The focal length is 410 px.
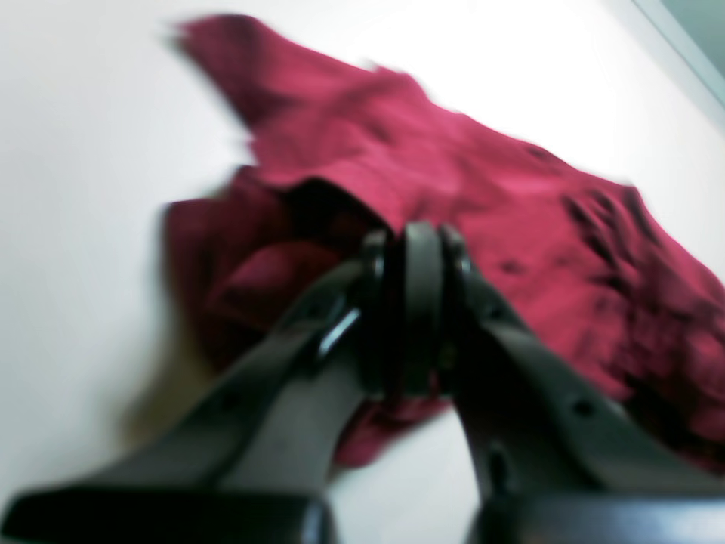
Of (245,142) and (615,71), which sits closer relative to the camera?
(245,142)

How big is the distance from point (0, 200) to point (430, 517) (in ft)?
0.749

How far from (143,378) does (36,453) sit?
39 millimetres

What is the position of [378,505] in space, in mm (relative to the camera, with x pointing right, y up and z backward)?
(8, -109, -190)

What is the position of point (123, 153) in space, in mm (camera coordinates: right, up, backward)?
(-104, 52, -192)

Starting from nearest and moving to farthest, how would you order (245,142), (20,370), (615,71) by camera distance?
(20,370), (245,142), (615,71)

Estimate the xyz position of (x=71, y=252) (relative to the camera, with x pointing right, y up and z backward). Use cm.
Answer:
(-11.5, 0.8, -17.5)

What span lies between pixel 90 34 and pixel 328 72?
10.9 cm

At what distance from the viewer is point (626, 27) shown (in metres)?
0.444

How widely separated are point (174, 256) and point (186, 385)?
0.181 ft

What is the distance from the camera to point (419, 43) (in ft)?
0.950

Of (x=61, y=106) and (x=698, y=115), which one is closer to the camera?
(x=61, y=106)

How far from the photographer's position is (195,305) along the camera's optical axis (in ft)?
0.600

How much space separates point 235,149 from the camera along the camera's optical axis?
212 millimetres

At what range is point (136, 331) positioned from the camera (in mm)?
176

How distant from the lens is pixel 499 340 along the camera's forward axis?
7.4 centimetres

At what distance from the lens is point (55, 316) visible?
167 mm

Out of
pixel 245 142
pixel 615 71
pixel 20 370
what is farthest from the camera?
pixel 615 71

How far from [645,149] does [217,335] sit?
1.457 feet

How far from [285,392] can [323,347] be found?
13mm

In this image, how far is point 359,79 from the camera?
0.754ft

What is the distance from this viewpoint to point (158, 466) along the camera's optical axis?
5.4 cm
